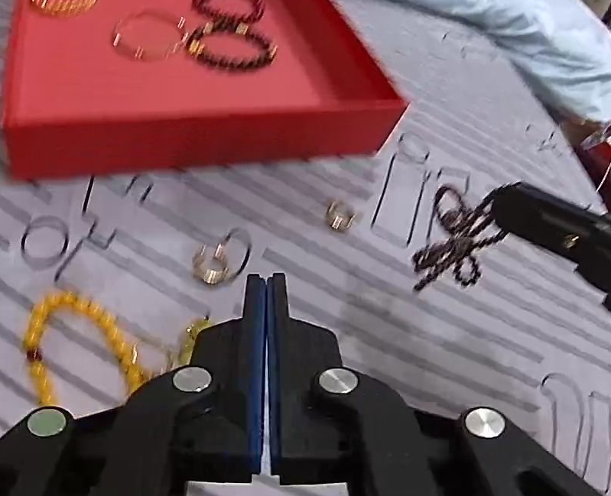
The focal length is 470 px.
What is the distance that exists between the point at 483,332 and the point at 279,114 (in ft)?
0.61

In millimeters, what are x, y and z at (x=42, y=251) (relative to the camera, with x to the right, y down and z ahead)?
(-131, 6, 210)

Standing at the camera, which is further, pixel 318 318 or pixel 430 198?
pixel 430 198

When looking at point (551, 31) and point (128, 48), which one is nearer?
point (128, 48)

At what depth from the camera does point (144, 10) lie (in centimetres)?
32.6

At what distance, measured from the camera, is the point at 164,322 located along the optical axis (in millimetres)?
220

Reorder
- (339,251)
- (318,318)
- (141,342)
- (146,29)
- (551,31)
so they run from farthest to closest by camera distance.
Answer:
1. (551,31)
2. (146,29)
3. (339,251)
4. (318,318)
5. (141,342)

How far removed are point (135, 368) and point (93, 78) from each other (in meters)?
0.19

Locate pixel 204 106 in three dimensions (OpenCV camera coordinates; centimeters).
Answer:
(-6.7, -9.3, 29.5)

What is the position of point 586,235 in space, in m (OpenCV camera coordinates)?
(0.094, 0.000, 0.138)

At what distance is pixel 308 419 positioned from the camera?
0.08m

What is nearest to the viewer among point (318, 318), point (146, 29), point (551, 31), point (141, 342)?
point (141, 342)

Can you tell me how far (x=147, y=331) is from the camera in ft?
0.70

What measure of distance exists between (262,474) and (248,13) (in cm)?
35.3

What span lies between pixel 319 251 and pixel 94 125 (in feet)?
0.47

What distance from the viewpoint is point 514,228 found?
169 mm

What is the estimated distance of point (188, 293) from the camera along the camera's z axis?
23.2 centimetres

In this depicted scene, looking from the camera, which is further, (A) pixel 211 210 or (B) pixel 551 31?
(B) pixel 551 31

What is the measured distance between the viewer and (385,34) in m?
0.43

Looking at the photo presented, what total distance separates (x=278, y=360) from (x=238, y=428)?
0.79 inches

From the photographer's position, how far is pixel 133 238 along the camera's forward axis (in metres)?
0.23

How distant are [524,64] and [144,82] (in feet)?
1.77

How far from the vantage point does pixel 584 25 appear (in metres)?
0.71
